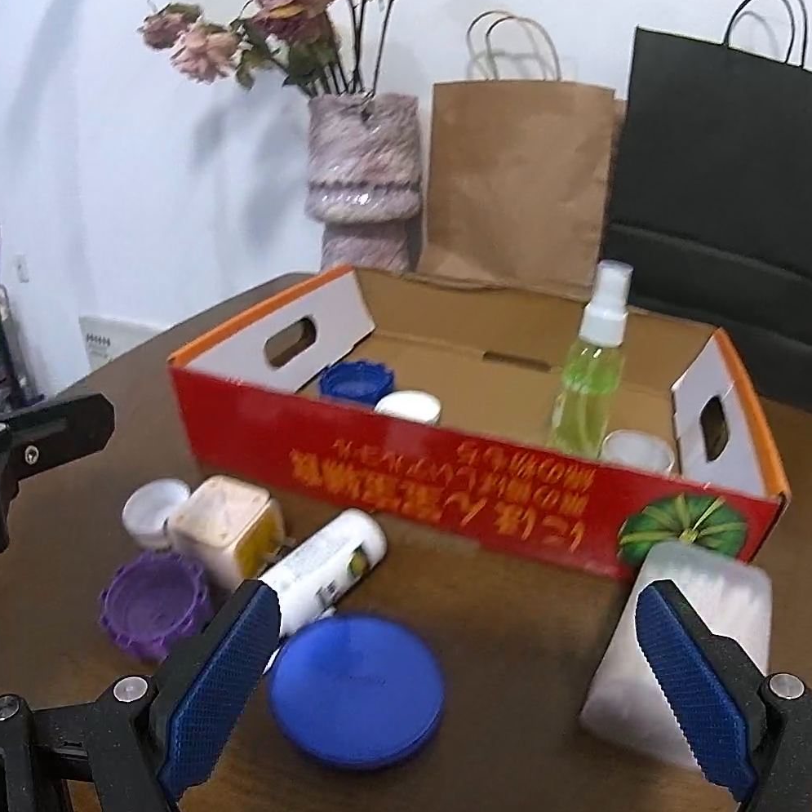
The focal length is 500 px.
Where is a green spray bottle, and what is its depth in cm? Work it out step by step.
Pixel: (595, 361)
Edge pixels: (569, 352), (622, 365)
Size in the image = sqrt((622 - 569)**2 + (365 - 352)**2) = 55 px
Actual size ~ 2.9 cm
Depth = focal length * actual size / size in the image = 500 * 2.9 / 55 = 26.4 cm
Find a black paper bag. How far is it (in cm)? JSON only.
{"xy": [749, 161], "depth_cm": 33.2}
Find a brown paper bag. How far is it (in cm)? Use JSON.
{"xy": [517, 151], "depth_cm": 44.7}
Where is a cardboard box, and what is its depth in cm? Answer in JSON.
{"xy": [476, 475], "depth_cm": 22.0}
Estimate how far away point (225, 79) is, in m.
0.550
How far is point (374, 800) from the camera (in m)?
0.140
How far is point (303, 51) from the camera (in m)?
0.397
